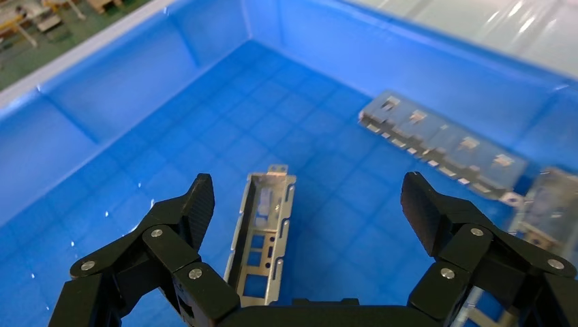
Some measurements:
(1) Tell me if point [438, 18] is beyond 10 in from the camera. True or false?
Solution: true
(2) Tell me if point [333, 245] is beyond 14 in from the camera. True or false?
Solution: false
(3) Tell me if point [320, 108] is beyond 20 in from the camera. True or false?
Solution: false
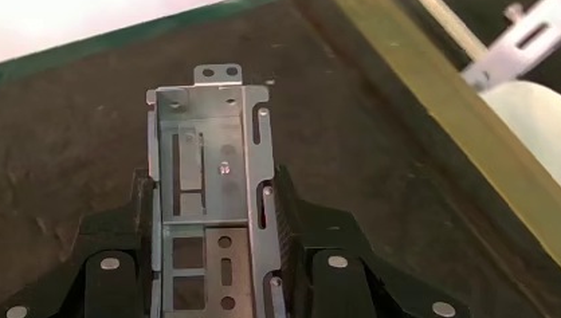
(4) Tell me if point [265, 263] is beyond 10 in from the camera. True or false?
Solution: false
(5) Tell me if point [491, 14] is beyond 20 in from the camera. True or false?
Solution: true
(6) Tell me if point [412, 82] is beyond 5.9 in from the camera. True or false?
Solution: true
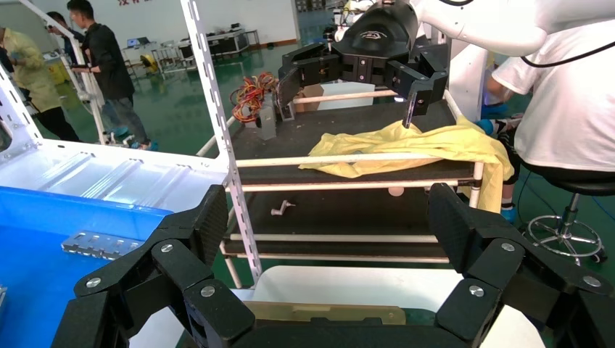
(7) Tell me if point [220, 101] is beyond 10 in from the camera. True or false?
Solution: true
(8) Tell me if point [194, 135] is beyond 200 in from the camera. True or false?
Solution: false
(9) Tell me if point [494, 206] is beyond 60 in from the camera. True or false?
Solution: false
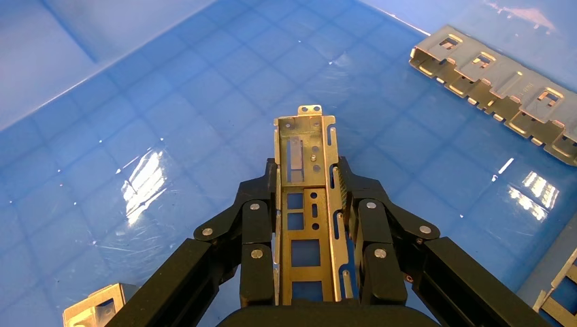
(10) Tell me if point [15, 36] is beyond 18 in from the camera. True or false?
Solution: false
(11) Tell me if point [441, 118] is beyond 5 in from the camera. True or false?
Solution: true
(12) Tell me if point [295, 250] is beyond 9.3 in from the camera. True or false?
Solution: false
